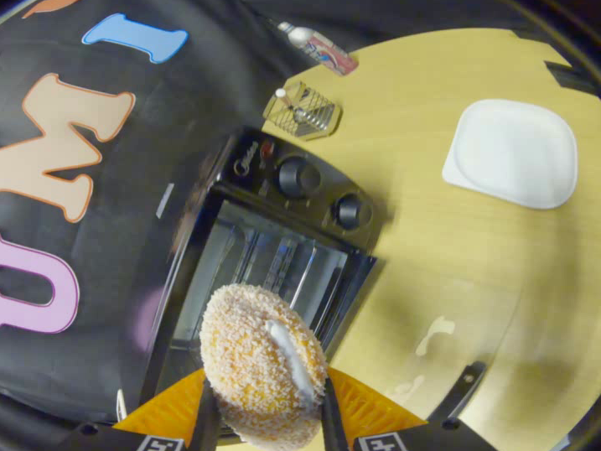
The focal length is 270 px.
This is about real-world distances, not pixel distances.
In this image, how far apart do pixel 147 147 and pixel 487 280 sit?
69.3 cm

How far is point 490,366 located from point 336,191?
8.67 inches

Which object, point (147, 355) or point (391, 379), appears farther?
point (391, 379)

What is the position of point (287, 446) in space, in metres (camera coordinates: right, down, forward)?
(-0.002, 0.113, 0.085)

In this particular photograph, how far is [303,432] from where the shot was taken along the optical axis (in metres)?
0.087

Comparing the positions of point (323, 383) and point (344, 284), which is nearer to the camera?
point (323, 383)

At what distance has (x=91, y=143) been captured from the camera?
47.5 cm

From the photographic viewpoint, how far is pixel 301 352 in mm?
101

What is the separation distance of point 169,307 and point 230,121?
2.123 feet

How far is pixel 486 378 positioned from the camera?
154 mm

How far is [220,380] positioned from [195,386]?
1.7 centimetres

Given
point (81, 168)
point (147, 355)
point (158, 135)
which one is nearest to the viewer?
point (147, 355)

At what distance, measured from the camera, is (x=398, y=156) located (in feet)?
1.101

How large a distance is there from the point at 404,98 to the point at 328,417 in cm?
43.2

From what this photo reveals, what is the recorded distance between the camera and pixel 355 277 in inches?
10.54

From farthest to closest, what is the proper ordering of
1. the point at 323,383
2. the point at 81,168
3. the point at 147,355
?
the point at 81,168
the point at 147,355
the point at 323,383

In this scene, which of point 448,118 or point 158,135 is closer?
point 448,118

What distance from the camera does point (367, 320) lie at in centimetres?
27.3

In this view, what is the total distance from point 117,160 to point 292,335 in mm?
637

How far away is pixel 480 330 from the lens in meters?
0.182

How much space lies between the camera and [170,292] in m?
0.163

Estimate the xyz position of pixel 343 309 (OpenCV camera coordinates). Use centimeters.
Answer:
(4.5, 9.5, 26.2)

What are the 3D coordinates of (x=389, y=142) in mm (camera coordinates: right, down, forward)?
(124, -135, 353)
